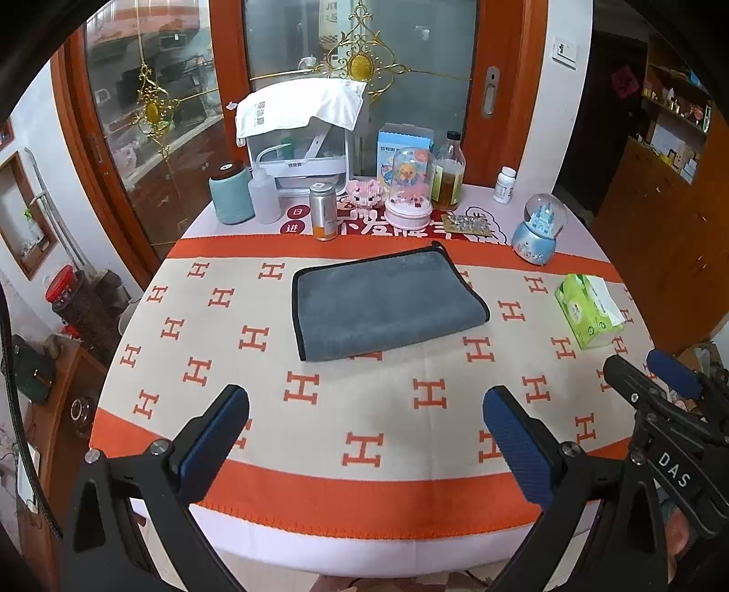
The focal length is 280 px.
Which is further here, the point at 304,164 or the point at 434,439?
the point at 304,164

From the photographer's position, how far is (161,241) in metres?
1.05

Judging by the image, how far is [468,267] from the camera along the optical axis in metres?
0.52

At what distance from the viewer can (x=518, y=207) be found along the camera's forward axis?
690 millimetres

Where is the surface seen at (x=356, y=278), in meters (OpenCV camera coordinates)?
(-0.012, -0.053, 0.481)

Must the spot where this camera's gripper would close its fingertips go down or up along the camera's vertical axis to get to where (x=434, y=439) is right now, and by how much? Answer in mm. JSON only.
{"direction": "down", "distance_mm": 133}

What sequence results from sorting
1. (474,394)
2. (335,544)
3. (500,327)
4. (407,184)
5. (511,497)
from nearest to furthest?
(335,544), (511,497), (474,394), (500,327), (407,184)

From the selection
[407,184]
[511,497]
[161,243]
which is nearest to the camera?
[511,497]

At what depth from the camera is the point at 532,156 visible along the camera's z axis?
2.144 ft

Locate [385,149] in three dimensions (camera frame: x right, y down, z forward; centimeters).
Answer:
(5.2, -37.0, 57.8)

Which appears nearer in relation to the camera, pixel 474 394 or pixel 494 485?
pixel 494 485

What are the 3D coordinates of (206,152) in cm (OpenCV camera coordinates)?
(-54.9, -54.9, 76.1)

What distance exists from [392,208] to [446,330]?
0.987ft

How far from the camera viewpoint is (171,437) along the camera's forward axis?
0.30 m

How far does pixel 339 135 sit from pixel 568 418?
2.342 feet

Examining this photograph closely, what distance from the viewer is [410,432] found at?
0.33m

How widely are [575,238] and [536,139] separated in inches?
12.57

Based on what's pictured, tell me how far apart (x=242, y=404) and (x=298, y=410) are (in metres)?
0.26

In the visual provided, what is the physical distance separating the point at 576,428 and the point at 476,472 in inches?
7.39

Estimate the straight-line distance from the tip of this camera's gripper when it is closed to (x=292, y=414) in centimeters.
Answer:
25.6

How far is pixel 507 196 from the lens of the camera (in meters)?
0.67

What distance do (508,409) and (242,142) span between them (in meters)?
0.72

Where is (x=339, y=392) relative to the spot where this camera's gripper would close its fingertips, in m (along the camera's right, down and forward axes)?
(-0.031, 0.079, 0.236)

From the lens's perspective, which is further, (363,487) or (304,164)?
(304,164)

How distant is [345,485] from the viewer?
288mm

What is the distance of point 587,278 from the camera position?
41.5 centimetres

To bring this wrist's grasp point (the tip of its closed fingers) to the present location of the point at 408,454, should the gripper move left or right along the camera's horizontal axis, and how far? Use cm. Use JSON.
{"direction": "right", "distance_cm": 5.7}
